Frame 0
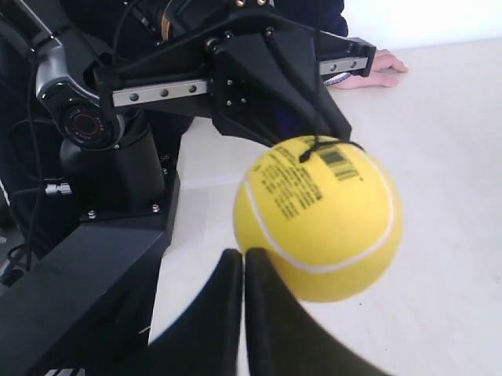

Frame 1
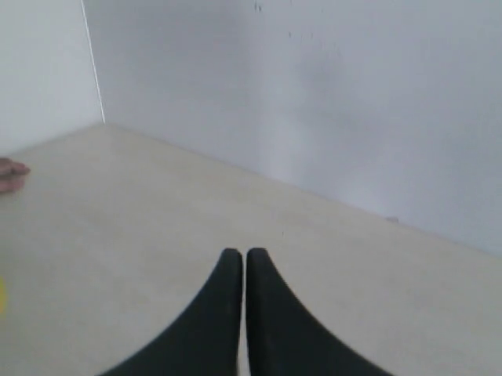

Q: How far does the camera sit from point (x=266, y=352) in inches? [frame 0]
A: 2.6
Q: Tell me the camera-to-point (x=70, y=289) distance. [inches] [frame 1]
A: 21.4
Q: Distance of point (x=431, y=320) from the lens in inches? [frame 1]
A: 19.3
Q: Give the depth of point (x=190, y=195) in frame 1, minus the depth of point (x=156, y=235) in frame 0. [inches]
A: 13.9
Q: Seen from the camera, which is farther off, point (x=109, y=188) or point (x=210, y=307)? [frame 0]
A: point (x=109, y=188)
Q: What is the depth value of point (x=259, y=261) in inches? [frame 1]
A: 4.2
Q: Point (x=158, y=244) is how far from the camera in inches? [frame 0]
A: 16.5
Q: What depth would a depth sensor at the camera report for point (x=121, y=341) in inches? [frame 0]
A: 15.3
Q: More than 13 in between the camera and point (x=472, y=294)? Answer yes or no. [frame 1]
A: Yes
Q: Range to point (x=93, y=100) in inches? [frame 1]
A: 41.7
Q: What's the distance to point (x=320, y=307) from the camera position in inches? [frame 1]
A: 20.1
